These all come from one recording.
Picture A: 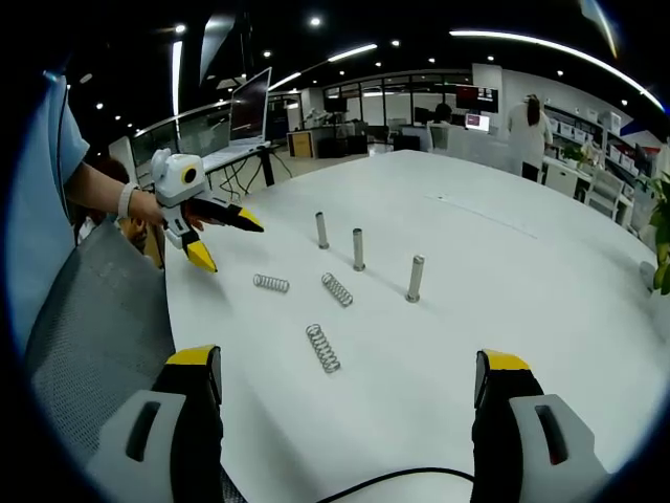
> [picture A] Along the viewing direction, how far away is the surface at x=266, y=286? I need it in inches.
11.1 inches
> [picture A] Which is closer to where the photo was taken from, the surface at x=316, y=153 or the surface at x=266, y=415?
the surface at x=266, y=415
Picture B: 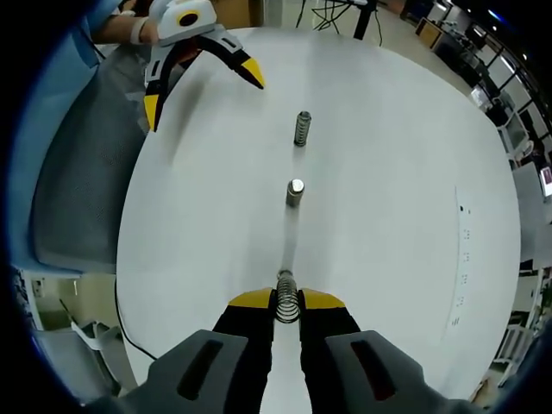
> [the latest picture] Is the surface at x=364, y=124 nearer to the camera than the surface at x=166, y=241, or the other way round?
the surface at x=166, y=241
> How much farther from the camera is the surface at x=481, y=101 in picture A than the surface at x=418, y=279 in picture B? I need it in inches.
76.1 inches
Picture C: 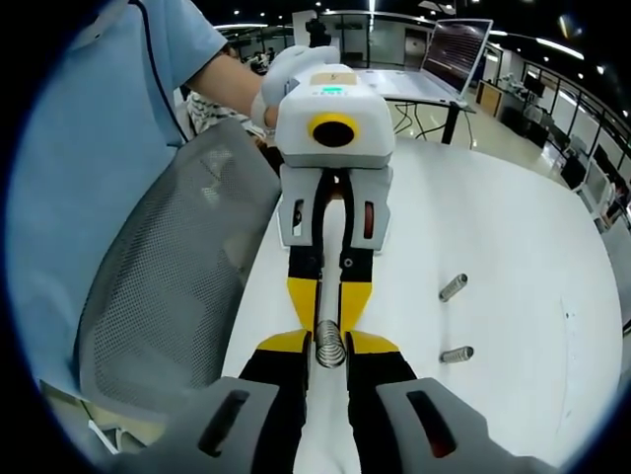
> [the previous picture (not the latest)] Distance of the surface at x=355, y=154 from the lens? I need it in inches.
9.1 inches
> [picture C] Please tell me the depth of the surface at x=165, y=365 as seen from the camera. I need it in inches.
6.3 inches
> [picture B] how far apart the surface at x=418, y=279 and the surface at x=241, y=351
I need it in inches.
10.3 inches
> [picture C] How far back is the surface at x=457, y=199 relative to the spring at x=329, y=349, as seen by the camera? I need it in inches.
8.8 inches
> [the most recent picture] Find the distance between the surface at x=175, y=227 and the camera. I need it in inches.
8.6 inches
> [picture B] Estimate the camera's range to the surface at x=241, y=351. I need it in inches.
1.9 inches
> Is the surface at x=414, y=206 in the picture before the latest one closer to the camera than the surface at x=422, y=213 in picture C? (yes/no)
yes
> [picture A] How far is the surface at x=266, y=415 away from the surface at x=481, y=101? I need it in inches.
144.8 inches
